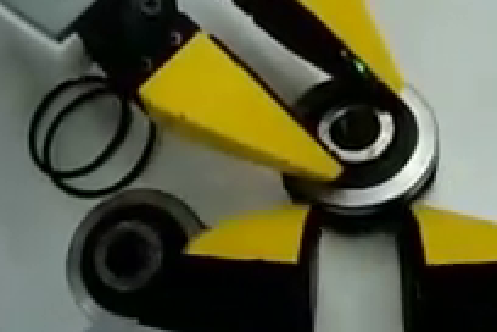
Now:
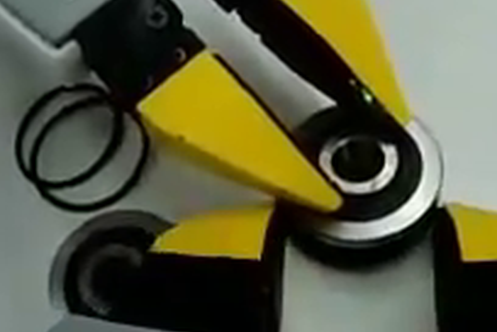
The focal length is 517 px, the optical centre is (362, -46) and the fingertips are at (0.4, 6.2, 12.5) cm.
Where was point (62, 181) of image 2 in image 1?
[74, 170]
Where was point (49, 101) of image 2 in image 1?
[58, 95]
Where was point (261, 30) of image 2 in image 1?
[253, 11]
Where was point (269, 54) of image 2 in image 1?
[262, 34]
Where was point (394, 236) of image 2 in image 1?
[392, 201]
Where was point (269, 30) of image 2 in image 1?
[260, 10]
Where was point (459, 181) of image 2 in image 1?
[451, 149]
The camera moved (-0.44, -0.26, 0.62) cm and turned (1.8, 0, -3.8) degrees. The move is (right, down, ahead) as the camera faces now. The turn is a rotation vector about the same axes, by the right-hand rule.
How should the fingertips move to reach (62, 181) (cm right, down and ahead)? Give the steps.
Same point in image 1: (74, 170)
Lens distortion: too large to triangulate
Depth by eye ≈ 13.1 cm
Right of the camera ≈ -9.4 cm
Down from the camera ≈ 7.1 cm
From the fingertips = (right, down, depth) - fingertips = (-9.4, 7.1, 13.1) - (0.4, 6.2, 12.5) = (-9.8, 0.9, 0.6) cm
Is that point where the fingertips would close? no
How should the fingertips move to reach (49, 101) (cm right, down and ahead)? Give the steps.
Same point in image 1: (58, 95)
Lens distortion: too large to triangulate
Depth by eye ≈ 15.8 cm
Right of the camera ≈ -11.4 cm
Down from the camera ≈ 5.3 cm
From the fingertips = (right, down, depth) - fingertips = (-11.4, 5.3, 15.8) - (0.4, 6.2, 12.5) = (-11.8, -0.9, 3.3) cm
Is that point where the fingertips would close? no
